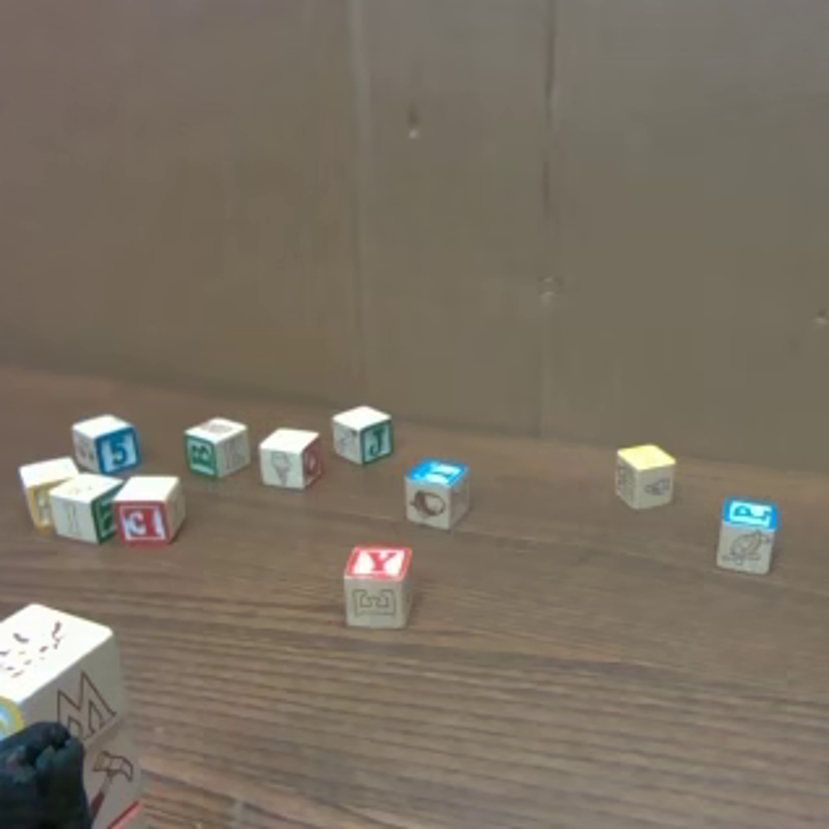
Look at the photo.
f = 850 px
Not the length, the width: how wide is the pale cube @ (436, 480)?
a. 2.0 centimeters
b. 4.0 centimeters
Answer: b
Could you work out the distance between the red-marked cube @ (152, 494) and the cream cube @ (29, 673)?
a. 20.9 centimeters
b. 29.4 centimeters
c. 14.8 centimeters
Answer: b
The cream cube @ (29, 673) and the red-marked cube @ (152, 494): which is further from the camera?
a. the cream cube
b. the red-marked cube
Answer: b
